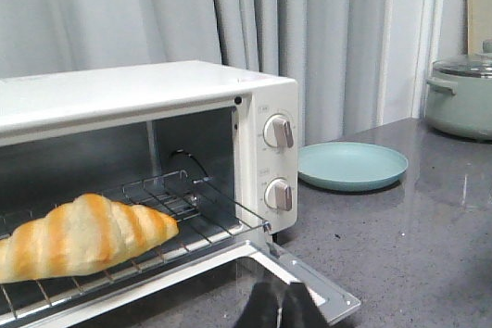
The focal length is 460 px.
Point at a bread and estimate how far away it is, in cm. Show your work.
Pixel: (89, 233)
Opposite edges: (60, 206), (88, 273)
Size in the image = √((88 - 60)² + (273 - 206)²) = 73 px
Actual size ≈ 6.0 cm
Distance from the camera = focal length · actual size / size in the image = 460 · 6.0 / 73 = 37.8 cm
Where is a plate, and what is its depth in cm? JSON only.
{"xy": [332, 166], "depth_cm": 75.8}
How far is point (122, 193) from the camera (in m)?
0.541
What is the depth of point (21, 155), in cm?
49.5
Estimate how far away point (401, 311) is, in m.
0.429
